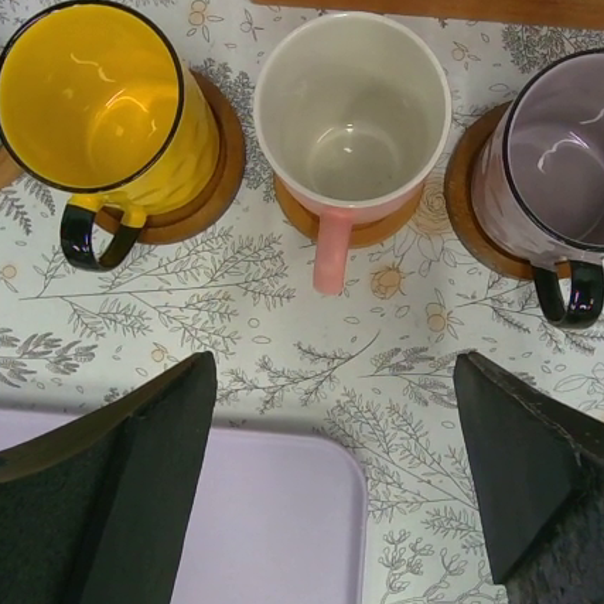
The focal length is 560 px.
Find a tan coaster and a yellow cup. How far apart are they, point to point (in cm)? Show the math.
Tan coaster: at (488, 253), depth ≈ 32.3 cm
Yellow cup: at (101, 112), depth ≈ 31.6 cm
Offset across the image ≈ 23.8 cm
Depth offset = 32.3 - 31.6 = 0.7 cm
Distance = √(offset across the image² + depth offset²) = √(23.8² + 0.7²) = 23.8 cm
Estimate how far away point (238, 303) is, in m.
0.336
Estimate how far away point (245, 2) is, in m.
0.340
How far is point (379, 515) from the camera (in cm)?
33.1
